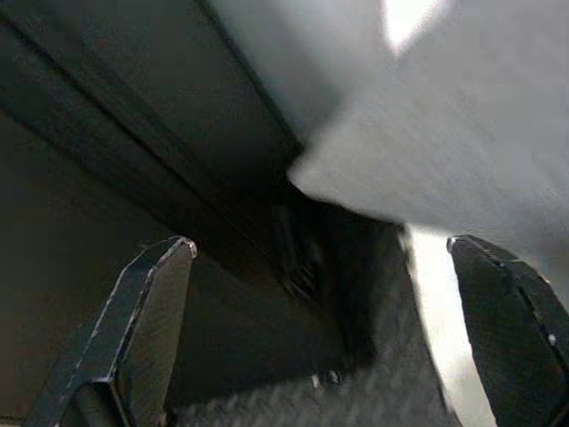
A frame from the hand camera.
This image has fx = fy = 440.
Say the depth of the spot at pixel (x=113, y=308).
around 3.0 inches
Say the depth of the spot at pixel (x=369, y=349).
around 24.8 inches
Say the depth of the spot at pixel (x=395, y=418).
around 22.9 inches
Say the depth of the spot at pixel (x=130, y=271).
around 3.3 inches
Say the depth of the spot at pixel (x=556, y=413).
around 2.7 inches
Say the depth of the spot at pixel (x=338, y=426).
around 24.4 inches
